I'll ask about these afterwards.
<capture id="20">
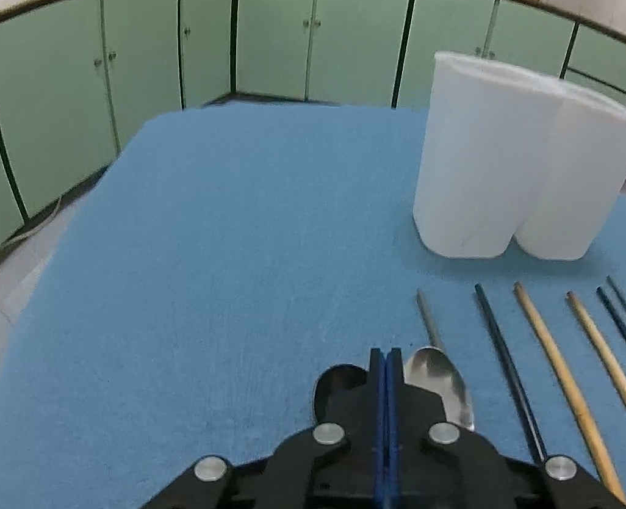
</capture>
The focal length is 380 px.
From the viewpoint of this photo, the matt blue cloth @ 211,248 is 23.4 cm away.
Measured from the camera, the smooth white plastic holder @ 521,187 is 19.6 cm away.
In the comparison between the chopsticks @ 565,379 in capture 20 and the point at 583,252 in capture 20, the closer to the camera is the chopsticks @ 565,379 in capture 20.
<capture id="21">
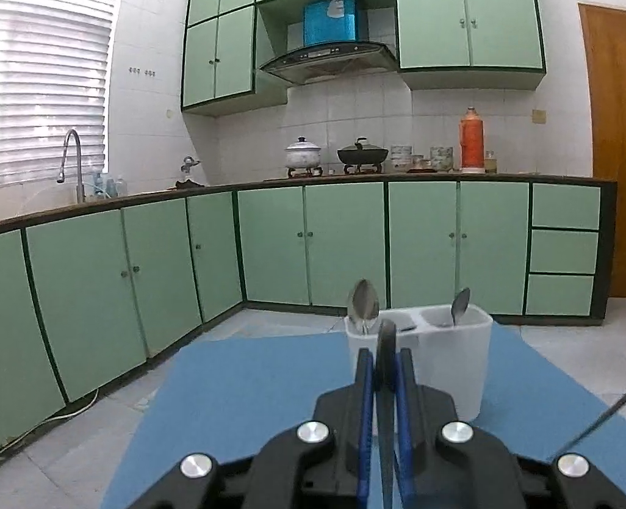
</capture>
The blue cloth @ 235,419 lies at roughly 41.6 cm from the camera.
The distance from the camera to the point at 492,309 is 176.2 cm.
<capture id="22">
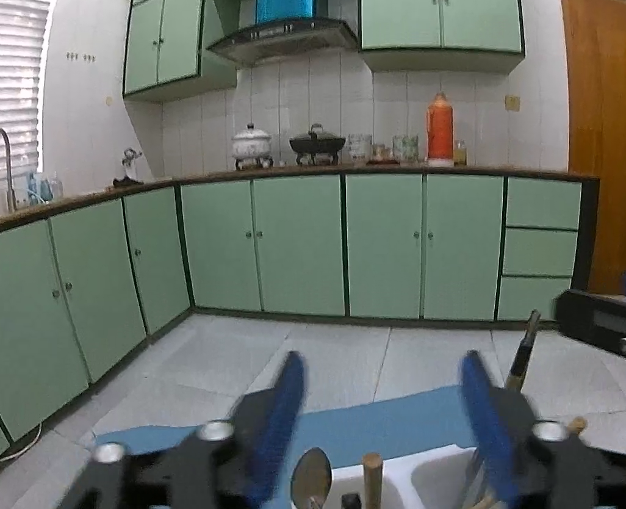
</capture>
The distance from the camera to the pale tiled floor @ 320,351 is 164.7 cm.
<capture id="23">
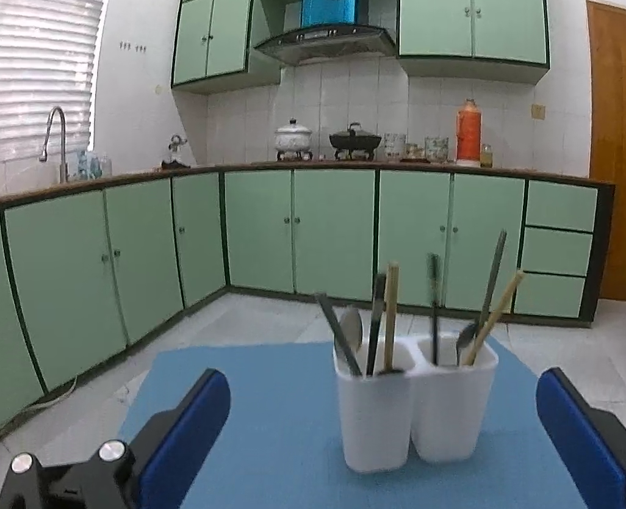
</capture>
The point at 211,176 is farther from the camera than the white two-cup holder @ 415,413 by 177.8 cm.
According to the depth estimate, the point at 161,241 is 174.7 cm from the camera.
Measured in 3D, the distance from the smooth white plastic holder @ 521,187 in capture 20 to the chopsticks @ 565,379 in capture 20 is 11.5 cm.
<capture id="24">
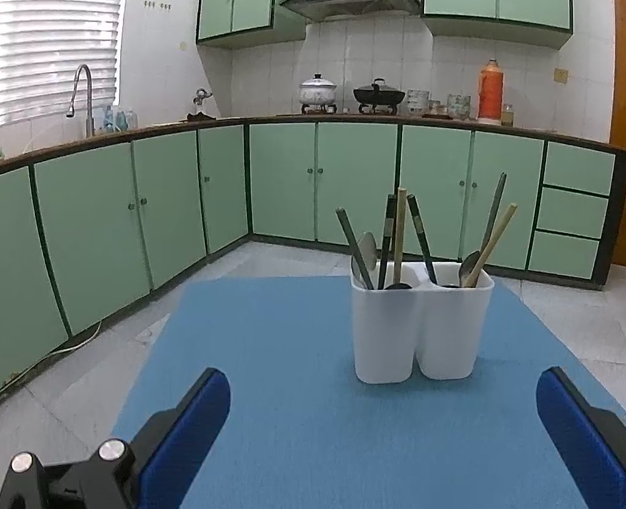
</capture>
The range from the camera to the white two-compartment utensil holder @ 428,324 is 37.5 cm.
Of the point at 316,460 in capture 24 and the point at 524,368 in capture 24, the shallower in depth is the point at 316,460 in capture 24.
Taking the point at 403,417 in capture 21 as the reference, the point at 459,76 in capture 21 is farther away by 172.9 cm.
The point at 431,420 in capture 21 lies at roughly 8.1 cm from the camera.
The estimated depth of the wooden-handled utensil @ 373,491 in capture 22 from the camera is 12.7 cm.
